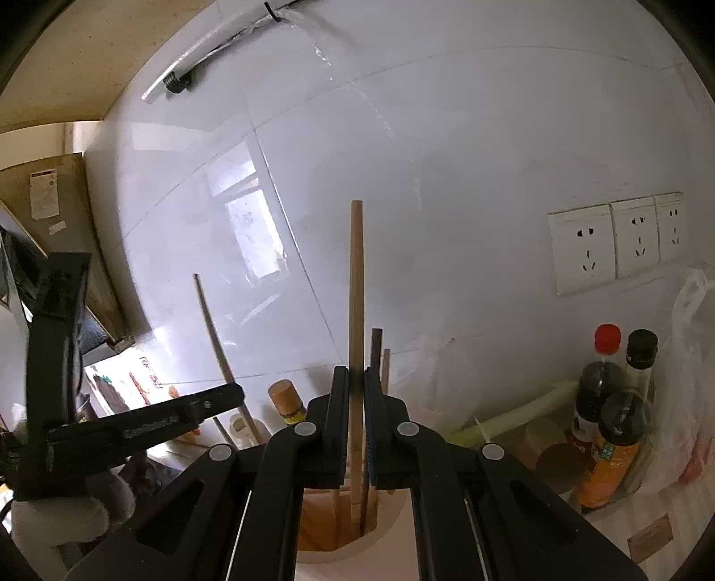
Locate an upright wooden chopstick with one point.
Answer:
(356, 290)

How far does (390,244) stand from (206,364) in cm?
34.6

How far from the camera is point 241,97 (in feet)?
0.766

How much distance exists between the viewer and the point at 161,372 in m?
0.453

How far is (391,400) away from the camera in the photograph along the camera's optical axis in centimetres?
9.8

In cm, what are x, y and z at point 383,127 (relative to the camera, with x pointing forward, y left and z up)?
(22.4, -2.5, 16.8)

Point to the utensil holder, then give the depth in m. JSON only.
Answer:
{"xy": [393, 523], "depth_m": 0.146}

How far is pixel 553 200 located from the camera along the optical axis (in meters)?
0.209

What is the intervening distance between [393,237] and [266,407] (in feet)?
1.051

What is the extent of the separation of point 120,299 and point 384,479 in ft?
1.986

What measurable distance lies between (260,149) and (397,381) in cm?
31.0

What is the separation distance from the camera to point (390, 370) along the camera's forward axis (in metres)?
0.318

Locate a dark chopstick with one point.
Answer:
(376, 353)

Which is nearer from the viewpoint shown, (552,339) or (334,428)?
(334,428)

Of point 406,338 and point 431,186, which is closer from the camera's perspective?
point 431,186

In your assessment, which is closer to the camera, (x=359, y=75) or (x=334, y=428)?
(x=334, y=428)

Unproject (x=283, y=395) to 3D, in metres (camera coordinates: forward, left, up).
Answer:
(0.298, 0.085, -0.106)

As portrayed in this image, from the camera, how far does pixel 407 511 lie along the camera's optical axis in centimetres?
16.0

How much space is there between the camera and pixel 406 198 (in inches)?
9.69

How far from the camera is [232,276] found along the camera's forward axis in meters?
0.322
